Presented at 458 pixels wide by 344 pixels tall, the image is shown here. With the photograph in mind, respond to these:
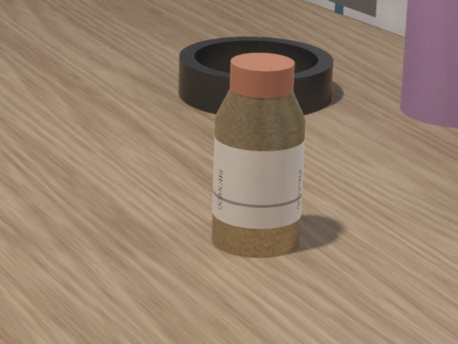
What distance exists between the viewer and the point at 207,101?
1019mm

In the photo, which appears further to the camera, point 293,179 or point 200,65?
point 200,65

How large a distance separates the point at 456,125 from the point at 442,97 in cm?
1.8

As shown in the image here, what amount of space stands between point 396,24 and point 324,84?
182mm

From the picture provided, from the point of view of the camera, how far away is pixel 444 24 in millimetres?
991

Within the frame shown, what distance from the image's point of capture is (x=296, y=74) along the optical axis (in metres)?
1.018

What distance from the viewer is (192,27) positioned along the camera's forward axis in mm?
1199

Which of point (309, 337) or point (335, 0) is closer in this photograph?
point (309, 337)

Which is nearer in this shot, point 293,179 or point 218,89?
point 293,179

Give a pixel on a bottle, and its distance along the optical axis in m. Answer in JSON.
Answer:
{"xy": [258, 160], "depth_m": 0.799}

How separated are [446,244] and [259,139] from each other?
4.49 inches

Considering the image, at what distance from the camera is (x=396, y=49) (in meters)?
1.162

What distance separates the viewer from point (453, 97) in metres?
1.004

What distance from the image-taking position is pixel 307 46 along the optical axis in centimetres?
107.4

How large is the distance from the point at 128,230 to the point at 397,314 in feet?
0.503

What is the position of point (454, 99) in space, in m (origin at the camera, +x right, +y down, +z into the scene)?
(0.132, -0.042, 1.004)

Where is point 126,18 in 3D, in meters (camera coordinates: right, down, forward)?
(-0.073, -0.108, 1.215)

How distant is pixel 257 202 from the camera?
0.806 metres
